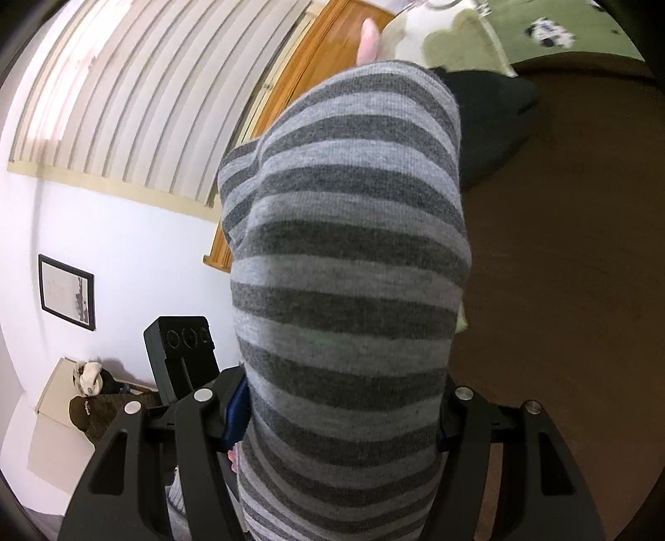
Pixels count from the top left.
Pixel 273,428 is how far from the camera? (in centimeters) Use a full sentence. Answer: The distance from the camera to pixel 273,428 is 7.2 cm.
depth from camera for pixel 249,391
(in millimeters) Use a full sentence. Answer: The depth of pixel 249,391 is 86 mm.
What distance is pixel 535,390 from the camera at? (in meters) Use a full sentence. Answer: The z-distance from the camera to pixel 535,390 is 0.298 m.
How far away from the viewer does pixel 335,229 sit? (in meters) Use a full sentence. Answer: Along the camera's viewing axis, pixel 335,229 is 0.066 m out.
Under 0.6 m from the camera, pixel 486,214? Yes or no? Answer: Yes.
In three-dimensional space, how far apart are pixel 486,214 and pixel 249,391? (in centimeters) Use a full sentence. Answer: distance from pixel 486,214 to pixel 249,391 is roughly 55.7 cm
